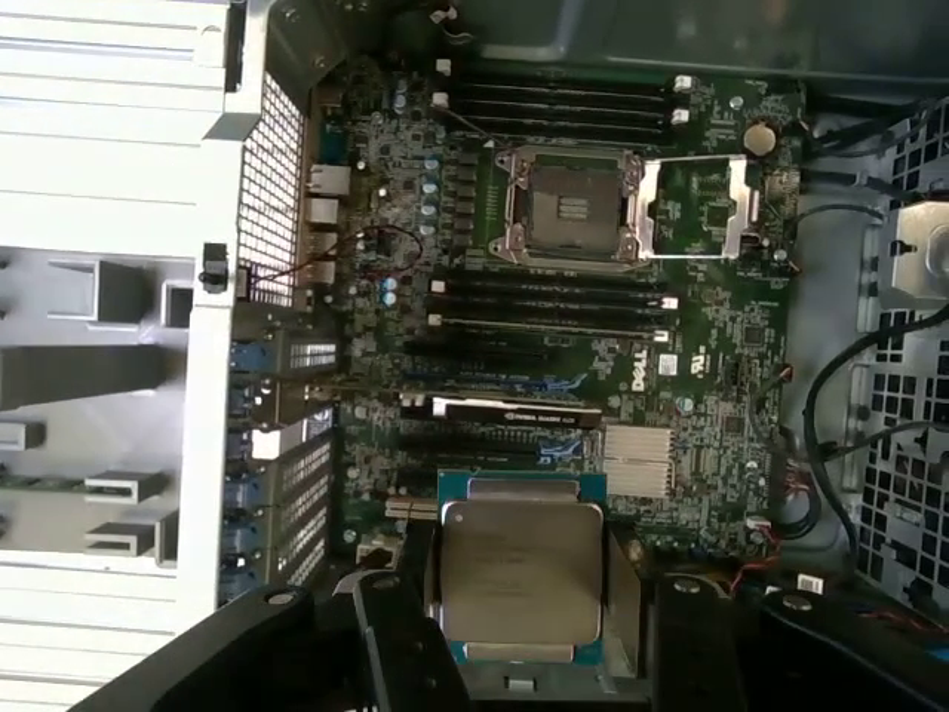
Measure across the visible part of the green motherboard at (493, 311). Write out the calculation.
Physical span ≈ 29.0 cm
Endpoints: (332, 305), (785, 322)
Apparent span = sqrt((785 - 332)^2 + (322 - 305)^2) = 453 px
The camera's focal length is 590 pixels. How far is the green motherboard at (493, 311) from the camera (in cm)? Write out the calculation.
Depth = focal length * physical span / apparent span = 590 * 29.0 / 453 = 37.8 cm
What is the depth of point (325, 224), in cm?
35.7
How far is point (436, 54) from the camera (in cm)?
36.4
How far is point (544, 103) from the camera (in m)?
0.367
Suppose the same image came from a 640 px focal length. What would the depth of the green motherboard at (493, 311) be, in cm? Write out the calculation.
Depth = focal length * physical span / apparent span = 640 * 29.0 / 453 = 41.0 cm
